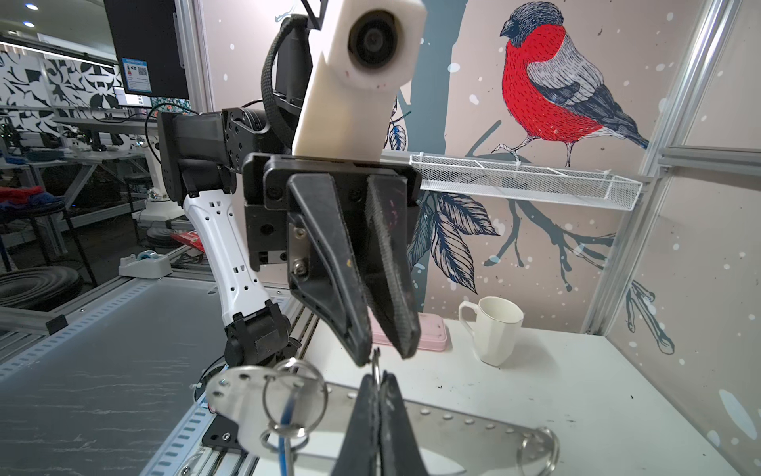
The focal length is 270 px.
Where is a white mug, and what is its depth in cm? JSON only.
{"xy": [495, 348], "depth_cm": 52.7}
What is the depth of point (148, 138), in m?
0.387
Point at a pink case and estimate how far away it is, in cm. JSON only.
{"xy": [432, 323], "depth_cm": 61.4}
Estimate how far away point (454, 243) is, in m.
0.696
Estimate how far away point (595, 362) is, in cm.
57.8
